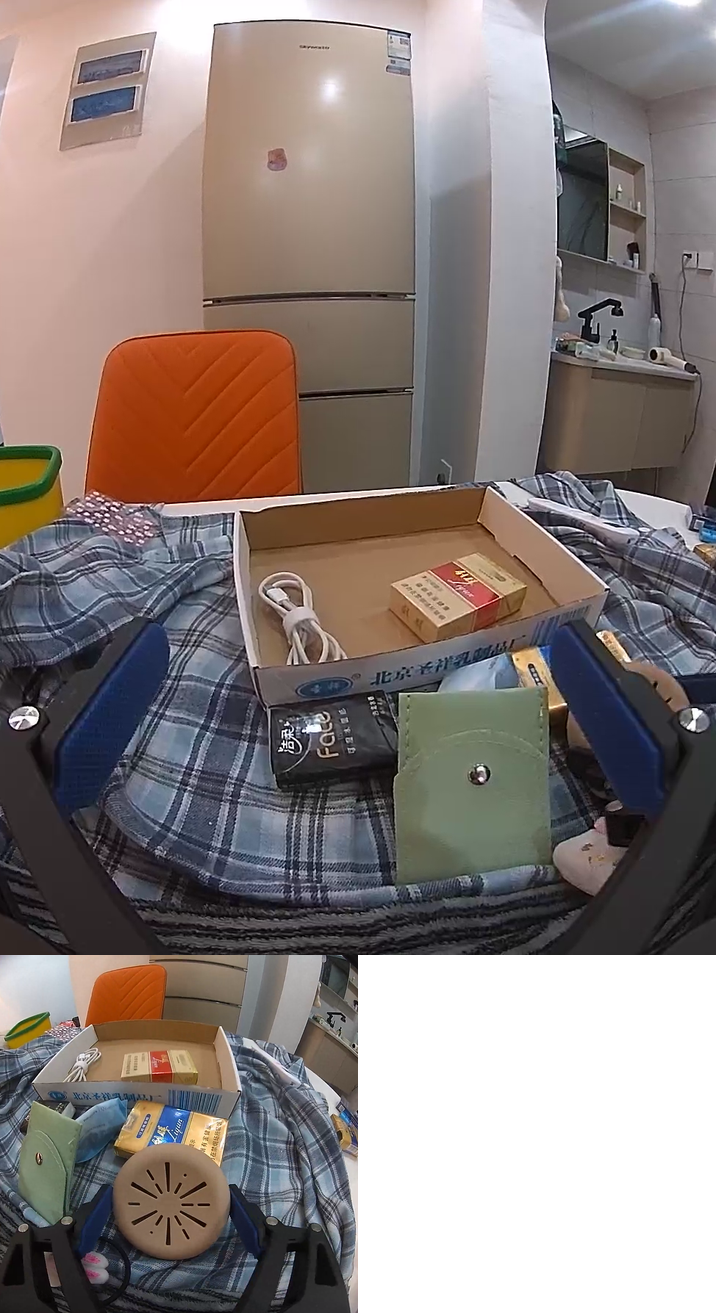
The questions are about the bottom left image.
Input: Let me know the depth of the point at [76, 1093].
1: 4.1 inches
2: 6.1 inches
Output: 2
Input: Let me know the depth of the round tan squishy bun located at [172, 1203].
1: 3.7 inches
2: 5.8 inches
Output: 1
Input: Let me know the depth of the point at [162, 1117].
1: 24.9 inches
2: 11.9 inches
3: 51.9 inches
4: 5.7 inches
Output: 4
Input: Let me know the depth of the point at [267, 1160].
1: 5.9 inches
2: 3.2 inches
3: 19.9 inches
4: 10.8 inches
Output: 1
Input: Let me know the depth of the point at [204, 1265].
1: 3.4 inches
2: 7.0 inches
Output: 1
